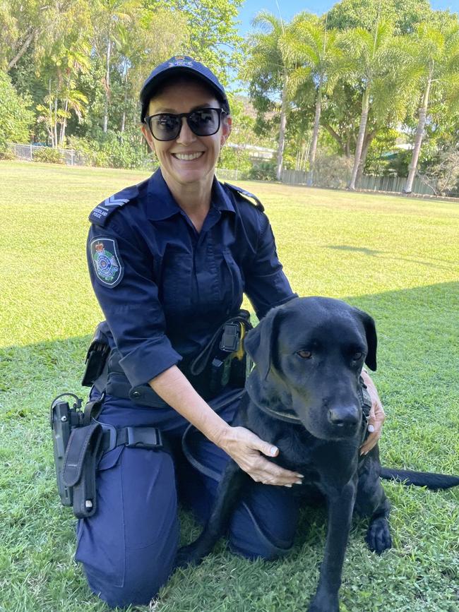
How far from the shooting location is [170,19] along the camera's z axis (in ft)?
105

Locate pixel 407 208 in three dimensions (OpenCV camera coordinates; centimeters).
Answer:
(616, -337, 1633)

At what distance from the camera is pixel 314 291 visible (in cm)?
594

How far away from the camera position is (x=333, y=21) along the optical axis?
31.0 meters

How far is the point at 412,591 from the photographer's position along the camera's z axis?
5.64 ft

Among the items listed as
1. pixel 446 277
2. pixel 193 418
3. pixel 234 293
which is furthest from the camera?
pixel 446 277

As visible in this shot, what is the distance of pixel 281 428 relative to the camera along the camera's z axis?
167cm

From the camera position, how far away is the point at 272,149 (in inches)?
2090

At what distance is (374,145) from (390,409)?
34.3 meters

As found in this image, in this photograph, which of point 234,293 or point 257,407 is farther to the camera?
point 234,293

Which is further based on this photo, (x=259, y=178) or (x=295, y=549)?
(x=259, y=178)

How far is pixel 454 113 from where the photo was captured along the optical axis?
2658 cm

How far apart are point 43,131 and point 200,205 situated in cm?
3406

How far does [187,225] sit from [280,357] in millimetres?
719

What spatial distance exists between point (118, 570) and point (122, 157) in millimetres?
32042

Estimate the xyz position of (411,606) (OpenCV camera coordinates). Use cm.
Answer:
(64, 106, 166)

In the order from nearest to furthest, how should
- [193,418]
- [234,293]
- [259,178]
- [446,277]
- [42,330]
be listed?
[193,418], [234,293], [42,330], [446,277], [259,178]

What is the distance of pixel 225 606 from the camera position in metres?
1.61

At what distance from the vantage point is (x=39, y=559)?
1773 millimetres

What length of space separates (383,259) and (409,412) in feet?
17.8

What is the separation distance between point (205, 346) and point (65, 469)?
2.45 feet

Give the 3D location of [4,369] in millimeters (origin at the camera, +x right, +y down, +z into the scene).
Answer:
(-1627, 460, 3420)

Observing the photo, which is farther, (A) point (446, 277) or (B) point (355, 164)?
(B) point (355, 164)
